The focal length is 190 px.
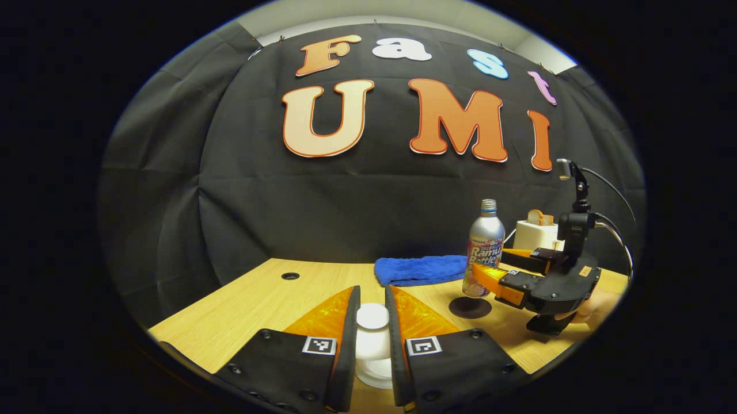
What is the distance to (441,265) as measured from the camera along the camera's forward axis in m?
0.499

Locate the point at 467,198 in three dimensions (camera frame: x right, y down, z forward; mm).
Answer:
(317, -48, 530)

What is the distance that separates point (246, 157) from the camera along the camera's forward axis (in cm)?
51.1

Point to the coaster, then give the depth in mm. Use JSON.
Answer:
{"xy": [469, 307], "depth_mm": 296}

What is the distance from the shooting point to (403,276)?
450mm

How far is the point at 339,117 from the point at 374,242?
47.7 centimetres

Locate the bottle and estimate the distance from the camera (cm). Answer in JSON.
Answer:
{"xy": [485, 244], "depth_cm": 23.6}

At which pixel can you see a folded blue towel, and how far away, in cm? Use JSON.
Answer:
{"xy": [420, 270], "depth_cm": 48.2}

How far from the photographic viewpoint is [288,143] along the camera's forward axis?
0.520m

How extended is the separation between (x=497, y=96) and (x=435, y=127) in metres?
0.329

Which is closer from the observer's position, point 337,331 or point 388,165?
point 337,331

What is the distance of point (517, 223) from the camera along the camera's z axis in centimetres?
51.7

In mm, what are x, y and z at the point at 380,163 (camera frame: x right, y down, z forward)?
(36, -165, 535)

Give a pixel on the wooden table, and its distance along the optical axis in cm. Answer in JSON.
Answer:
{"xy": [259, 305], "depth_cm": 30.3}

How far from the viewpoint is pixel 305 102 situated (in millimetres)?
493

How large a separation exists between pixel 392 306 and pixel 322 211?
1.632 ft

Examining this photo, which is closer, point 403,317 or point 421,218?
point 403,317

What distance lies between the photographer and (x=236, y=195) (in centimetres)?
52.3

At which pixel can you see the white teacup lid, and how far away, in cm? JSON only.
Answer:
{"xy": [372, 330], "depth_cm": 8.6}

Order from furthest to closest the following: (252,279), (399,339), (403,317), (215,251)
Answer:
(215,251) > (252,279) > (403,317) > (399,339)

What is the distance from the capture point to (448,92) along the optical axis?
1.512 feet

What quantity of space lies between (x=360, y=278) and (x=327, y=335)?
458 millimetres
